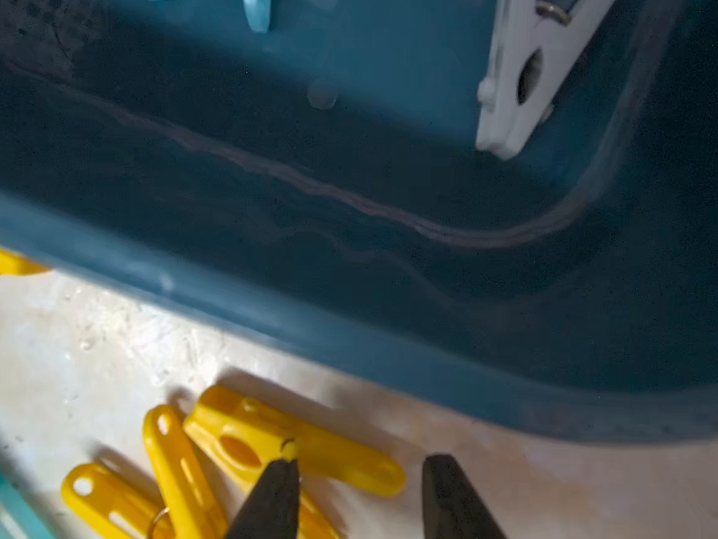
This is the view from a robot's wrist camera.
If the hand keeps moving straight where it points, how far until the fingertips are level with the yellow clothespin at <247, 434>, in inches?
0.4 inches
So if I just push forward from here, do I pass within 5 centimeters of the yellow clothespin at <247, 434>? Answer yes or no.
yes
